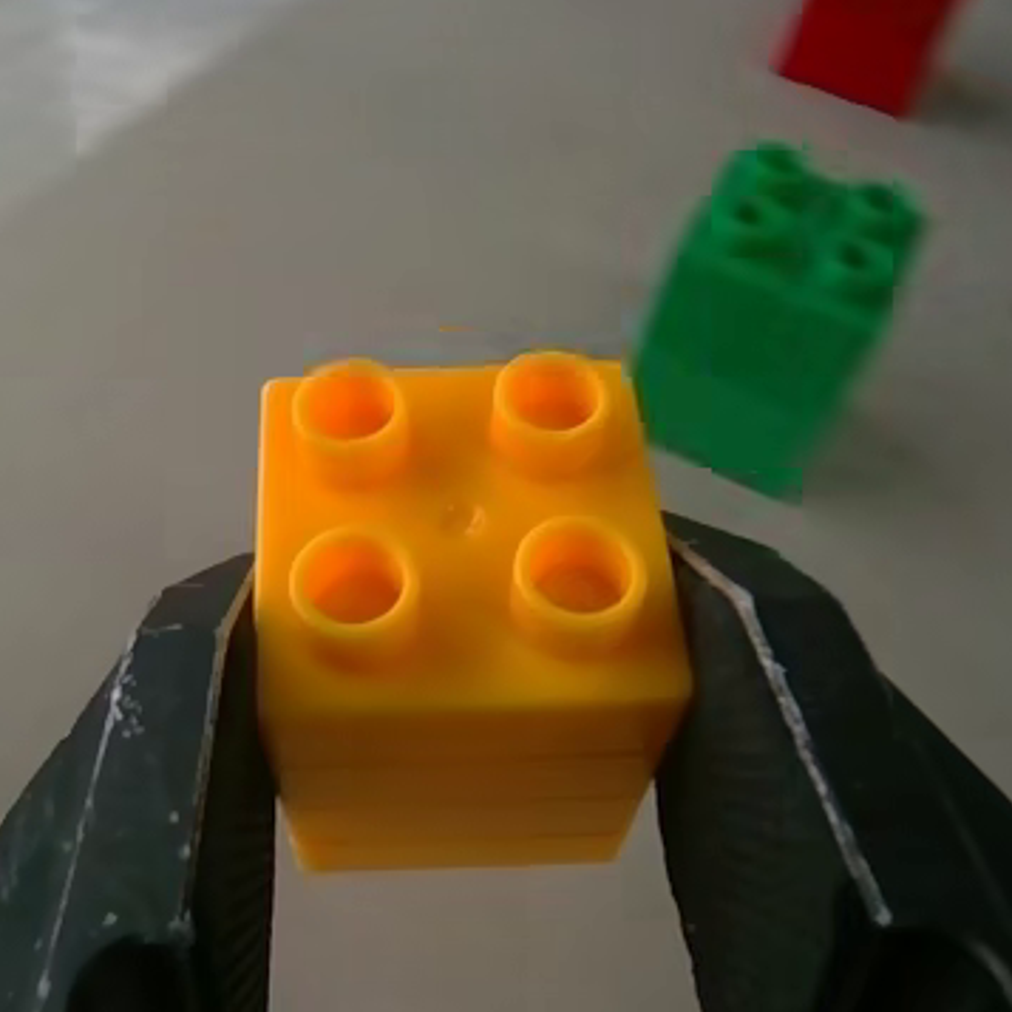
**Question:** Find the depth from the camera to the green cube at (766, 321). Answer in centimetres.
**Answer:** approx. 15.7 centimetres

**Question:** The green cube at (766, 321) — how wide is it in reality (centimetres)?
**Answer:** approx. 3.0 centimetres

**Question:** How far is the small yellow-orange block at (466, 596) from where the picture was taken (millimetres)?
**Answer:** approx. 85 millimetres

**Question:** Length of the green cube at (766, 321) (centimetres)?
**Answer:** approx. 4.6 centimetres

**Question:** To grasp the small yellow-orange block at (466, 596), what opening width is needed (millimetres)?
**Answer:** approx. 31 millimetres

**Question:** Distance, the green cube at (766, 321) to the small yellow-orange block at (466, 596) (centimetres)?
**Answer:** approx. 9.4 centimetres

